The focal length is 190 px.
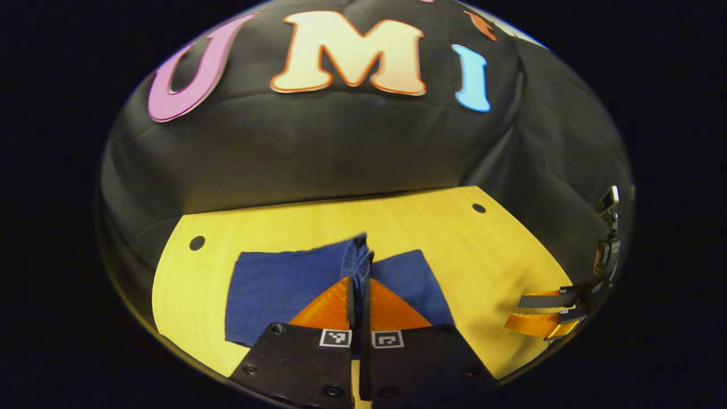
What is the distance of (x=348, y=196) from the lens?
0.48 m

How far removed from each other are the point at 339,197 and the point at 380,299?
0.39 metres

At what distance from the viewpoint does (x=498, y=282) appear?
279mm

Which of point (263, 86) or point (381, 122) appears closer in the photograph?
point (263, 86)

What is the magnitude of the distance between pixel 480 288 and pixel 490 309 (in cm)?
6.0

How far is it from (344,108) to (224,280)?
1.470ft

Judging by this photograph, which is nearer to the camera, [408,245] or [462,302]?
[462,302]

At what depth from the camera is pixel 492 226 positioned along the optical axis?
0.43 metres

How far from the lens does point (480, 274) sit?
0.981 feet

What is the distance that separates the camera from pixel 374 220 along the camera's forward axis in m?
0.42

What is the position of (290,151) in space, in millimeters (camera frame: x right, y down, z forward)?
(-156, -139, 352)

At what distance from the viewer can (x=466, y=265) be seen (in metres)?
0.32

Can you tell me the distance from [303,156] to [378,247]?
271mm

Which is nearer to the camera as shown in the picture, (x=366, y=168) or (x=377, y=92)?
(x=377, y=92)

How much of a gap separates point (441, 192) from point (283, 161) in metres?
0.48

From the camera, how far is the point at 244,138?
0.30m

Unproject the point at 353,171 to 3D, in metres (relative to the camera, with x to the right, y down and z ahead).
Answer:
(-0.023, -0.101, 0.430)

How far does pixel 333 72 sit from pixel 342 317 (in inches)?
16.45

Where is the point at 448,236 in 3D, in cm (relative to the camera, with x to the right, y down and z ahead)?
(20.3, 7.4, 39.3)

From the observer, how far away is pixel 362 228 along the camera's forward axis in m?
0.40

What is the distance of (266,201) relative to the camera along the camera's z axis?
41.4 centimetres
